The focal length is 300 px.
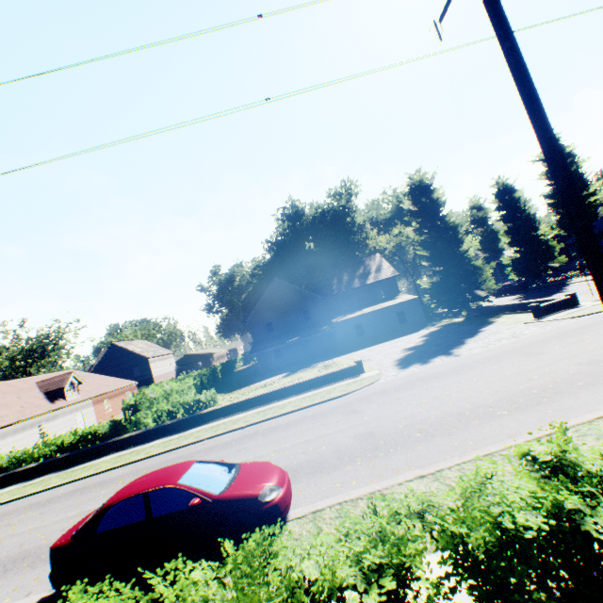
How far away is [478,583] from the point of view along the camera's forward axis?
8.68 feet

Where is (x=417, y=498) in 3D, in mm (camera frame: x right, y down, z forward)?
(1291, 2190, 3346)

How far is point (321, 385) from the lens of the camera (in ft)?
61.7

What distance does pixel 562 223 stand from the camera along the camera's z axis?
57938mm

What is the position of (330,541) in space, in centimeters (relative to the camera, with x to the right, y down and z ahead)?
(32, 270, 340)

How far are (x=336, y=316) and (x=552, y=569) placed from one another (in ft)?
113

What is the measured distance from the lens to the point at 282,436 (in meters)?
12.1

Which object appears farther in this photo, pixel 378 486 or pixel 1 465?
pixel 1 465

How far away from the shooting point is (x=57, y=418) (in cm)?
3155

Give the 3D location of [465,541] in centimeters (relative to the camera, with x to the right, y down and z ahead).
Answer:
(148, 216, 272)

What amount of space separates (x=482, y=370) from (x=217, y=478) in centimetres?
1110

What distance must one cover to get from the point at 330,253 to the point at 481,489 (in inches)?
1764

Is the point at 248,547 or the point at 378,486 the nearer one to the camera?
the point at 248,547

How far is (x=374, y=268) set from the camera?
41906mm

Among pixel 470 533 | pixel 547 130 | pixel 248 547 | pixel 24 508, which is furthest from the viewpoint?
pixel 24 508

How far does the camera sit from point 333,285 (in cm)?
4100

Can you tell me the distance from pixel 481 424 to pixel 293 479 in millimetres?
5351

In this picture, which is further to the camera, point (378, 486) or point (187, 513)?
point (378, 486)

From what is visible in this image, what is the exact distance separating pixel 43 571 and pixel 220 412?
11152mm

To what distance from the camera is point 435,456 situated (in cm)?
732

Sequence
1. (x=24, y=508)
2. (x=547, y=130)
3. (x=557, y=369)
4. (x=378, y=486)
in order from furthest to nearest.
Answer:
1. (x=24, y=508)
2. (x=557, y=369)
3. (x=378, y=486)
4. (x=547, y=130)

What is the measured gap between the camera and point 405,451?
7969 millimetres

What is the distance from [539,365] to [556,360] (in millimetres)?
621
